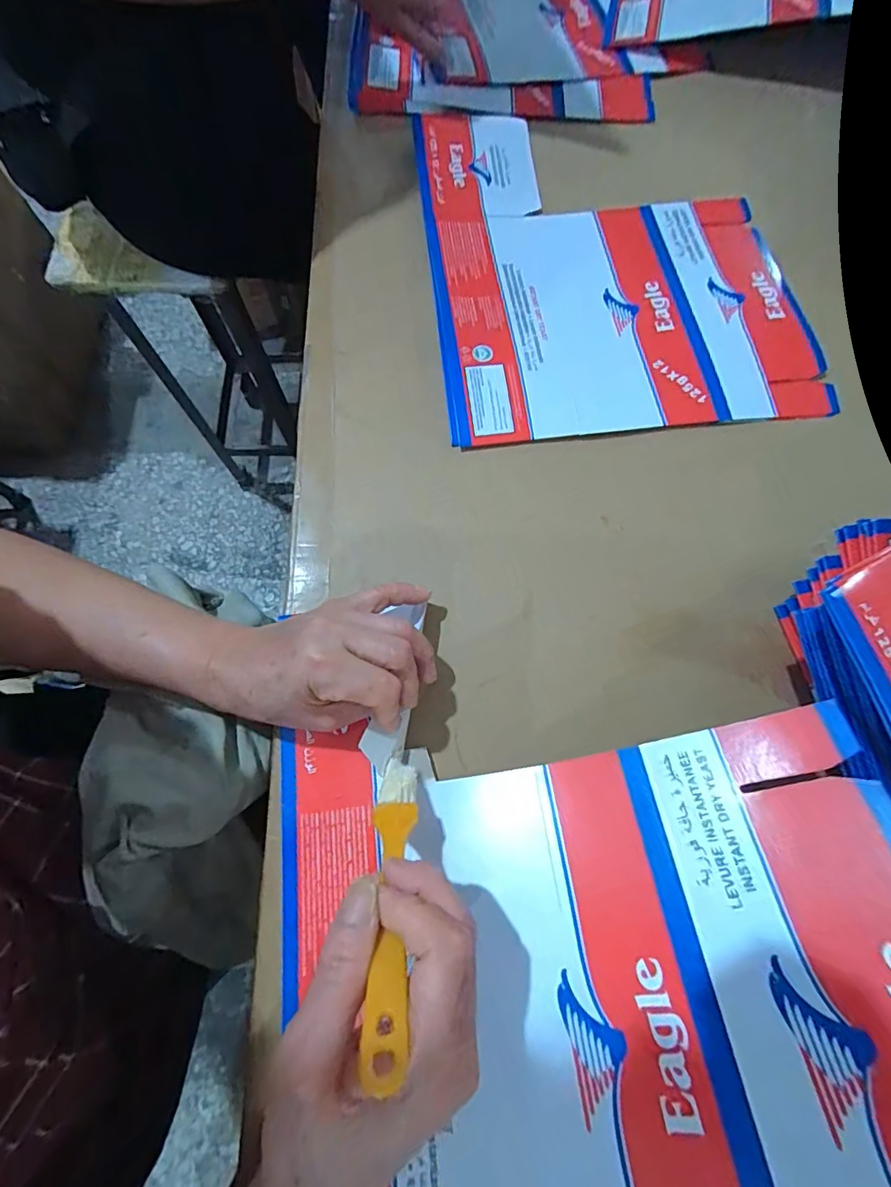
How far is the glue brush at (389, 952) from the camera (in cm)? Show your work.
Edge pixels: (393, 758), (382, 1099)
Physical span across the line of sight ≈ 14.8 cm
Apparent span = √((393 - 382)² + (1099 - 758)²) = 341 px
Focal length ≈ 490 px
Distance = focal length · physical span / apparent span = 490 · 14.8 / 341 = 21.3 cm
